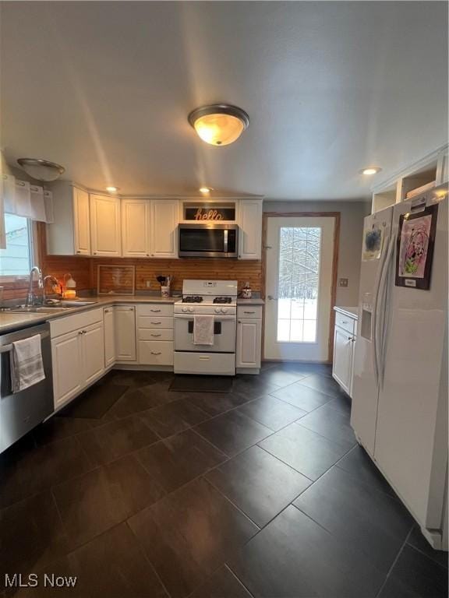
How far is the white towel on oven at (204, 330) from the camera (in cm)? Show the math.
Opposite edges: (203, 315), (203, 345)
Physical size ≈ 35.6 cm
Size in the image = 345 - 315 = 30 px
Focal length ≈ 260 px
Distance = focal length * physical size / size in the image = 260 * 35.6 / 30 = 308.5 cm
